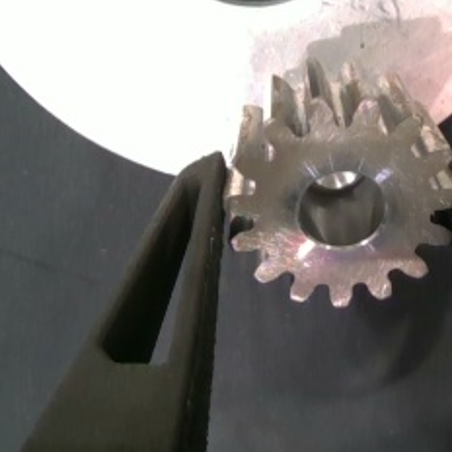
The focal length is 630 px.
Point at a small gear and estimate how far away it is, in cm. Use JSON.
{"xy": [339, 188], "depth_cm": 11.7}
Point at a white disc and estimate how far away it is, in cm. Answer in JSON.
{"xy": [145, 57], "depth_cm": 14.6}
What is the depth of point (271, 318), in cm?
18.8
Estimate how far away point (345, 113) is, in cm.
11.0
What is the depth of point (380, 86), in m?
0.123
